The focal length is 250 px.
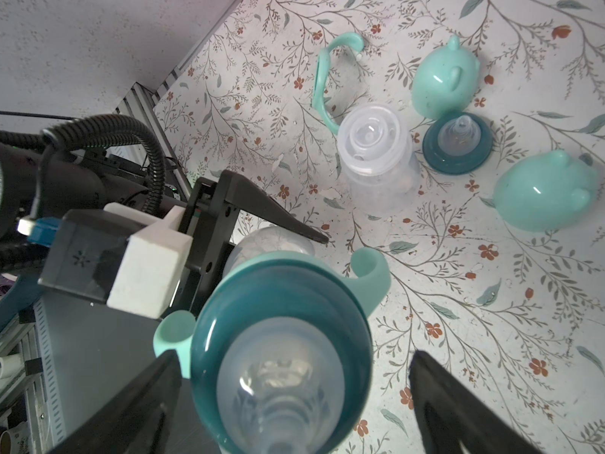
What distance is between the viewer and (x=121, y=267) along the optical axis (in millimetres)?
104

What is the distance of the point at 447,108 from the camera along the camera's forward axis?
288 mm

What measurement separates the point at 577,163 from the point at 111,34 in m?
0.723

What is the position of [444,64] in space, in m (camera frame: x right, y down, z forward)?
(0.148, -0.159, 0.267)

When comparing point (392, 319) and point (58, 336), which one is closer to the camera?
point (392, 319)

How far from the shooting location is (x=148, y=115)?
20.68 inches

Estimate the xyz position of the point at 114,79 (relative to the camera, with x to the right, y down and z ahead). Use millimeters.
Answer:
(-411, -300, 535)

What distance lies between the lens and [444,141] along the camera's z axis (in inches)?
10.98

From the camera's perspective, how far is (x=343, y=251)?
0.329 metres

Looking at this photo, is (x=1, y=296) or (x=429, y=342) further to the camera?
(x=1, y=296)

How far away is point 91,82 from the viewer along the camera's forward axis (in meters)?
0.515

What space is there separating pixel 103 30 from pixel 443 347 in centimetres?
73.3

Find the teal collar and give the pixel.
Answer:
(280, 290)

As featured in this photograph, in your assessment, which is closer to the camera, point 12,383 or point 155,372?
point 155,372

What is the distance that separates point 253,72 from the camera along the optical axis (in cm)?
43.2

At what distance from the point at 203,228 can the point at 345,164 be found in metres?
0.120

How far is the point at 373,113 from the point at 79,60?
0.611 metres

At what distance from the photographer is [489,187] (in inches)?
11.06
